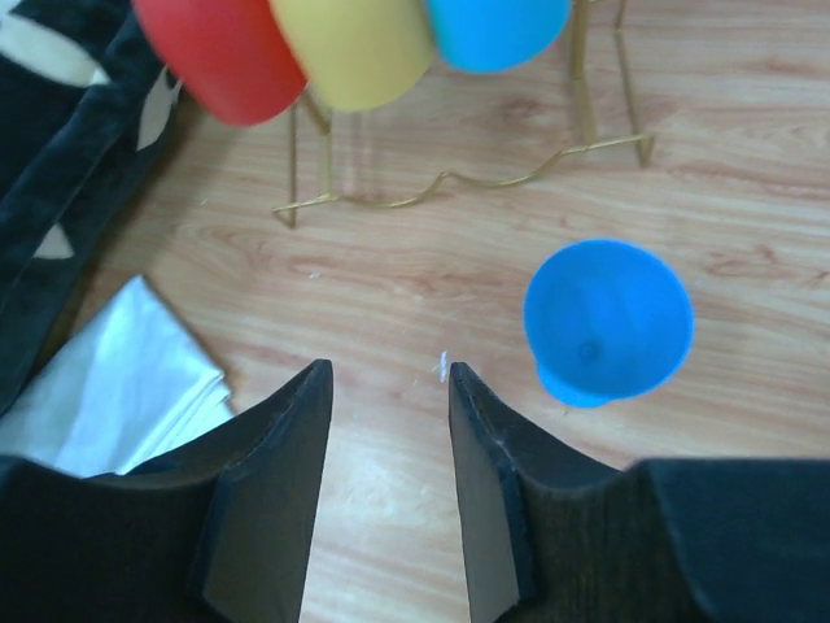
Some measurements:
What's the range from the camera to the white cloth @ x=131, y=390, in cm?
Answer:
The camera sees the white cloth @ x=131, y=390 at a depth of 49.2 centimeters.
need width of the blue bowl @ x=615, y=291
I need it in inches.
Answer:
A grasp on the blue bowl @ x=615, y=291 requires a jaw opening of about 3.2 inches.
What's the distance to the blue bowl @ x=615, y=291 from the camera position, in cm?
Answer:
The camera sees the blue bowl @ x=615, y=291 at a depth of 28.3 centimeters.
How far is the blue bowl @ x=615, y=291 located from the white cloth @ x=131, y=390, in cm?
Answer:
A string stretched from the blue bowl @ x=615, y=291 to the white cloth @ x=131, y=390 would measure 45.2 centimeters.
